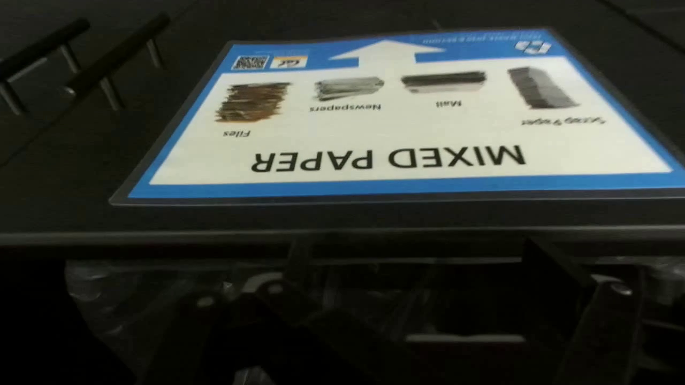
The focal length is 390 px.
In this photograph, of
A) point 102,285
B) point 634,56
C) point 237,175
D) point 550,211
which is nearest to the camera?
point 550,211

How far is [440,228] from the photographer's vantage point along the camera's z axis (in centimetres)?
18.4

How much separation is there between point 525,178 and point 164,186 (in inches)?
7.71

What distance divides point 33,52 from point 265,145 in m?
0.218

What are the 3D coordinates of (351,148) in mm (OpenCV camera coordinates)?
(5, -28, 236)

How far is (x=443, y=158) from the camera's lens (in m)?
0.224

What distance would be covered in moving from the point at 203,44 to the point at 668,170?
38.9 cm

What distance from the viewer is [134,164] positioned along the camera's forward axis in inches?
9.35

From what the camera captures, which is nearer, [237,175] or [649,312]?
[649,312]

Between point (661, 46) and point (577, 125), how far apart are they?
0.514 ft

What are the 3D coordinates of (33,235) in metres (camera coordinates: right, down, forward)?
(-0.158, 0.020, 0.200)

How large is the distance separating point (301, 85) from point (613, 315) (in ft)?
0.844

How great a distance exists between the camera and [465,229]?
18.3cm

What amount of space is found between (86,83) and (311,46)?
7.38 inches

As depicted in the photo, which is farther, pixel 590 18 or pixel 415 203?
pixel 590 18

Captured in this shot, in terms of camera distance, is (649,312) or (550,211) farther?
(550,211)

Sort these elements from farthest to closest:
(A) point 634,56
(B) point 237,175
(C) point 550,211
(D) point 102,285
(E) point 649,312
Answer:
(A) point 634,56, (D) point 102,285, (B) point 237,175, (C) point 550,211, (E) point 649,312

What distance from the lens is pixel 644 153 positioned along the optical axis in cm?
21.5

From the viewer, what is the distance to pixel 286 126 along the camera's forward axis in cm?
26.0

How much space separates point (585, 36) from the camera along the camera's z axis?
0.343 m

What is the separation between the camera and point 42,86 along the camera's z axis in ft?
1.102

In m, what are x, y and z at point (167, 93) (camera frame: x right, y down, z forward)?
(-0.139, -0.080, 0.310)

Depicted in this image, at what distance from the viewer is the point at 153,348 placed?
12.50 inches
